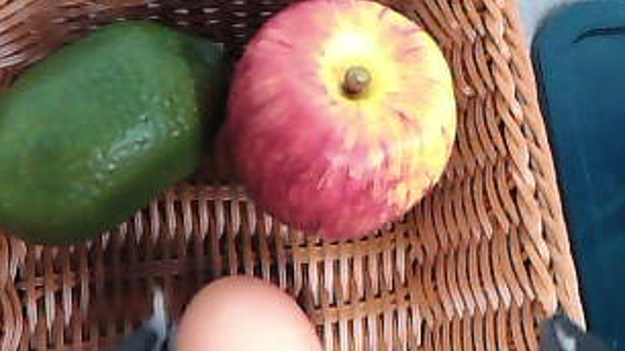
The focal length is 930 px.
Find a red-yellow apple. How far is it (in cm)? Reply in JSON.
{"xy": [344, 88], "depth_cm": 26.8}
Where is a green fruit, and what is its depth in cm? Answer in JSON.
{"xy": [111, 119], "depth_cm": 26.2}
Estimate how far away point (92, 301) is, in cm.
30.0
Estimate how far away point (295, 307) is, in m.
0.282
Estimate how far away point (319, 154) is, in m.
0.257
